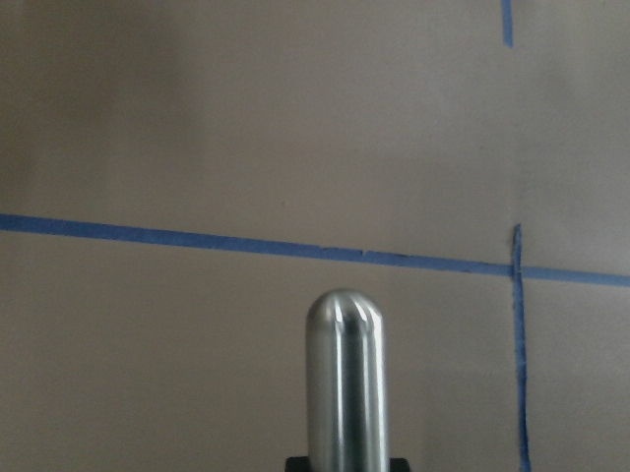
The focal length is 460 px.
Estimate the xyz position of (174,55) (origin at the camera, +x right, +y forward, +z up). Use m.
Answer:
(-0.098, 0.319, 0.128)

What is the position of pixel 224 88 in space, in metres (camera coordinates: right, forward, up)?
(-0.064, 0.326, 0.107)

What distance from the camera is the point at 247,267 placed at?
0.31 meters

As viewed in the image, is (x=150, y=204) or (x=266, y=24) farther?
(x=266, y=24)

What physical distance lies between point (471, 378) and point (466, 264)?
0.09 m

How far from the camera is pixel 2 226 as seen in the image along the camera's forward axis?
0.27 metres

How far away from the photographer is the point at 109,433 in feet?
0.89

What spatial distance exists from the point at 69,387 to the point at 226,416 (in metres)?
0.10

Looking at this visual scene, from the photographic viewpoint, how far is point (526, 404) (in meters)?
0.36

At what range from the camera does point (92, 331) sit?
27.8 cm

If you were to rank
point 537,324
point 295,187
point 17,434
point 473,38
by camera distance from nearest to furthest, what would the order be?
point 17,434, point 295,187, point 537,324, point 473,38

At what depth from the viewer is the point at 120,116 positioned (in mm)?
302

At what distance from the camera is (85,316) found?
10.95 inches

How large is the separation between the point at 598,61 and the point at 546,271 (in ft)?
0.73

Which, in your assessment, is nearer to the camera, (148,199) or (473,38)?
(148,199)

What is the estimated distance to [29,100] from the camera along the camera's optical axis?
28.7 cm

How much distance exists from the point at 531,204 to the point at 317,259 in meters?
0.20

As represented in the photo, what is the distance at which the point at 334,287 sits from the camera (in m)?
0.33

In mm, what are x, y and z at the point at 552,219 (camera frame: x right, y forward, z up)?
(203, 392, 16)

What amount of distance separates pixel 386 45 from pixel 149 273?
0.26 meters

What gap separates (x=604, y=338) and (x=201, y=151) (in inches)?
14.30

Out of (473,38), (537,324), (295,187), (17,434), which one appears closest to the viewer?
(17,434)

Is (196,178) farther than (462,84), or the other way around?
(462,84)
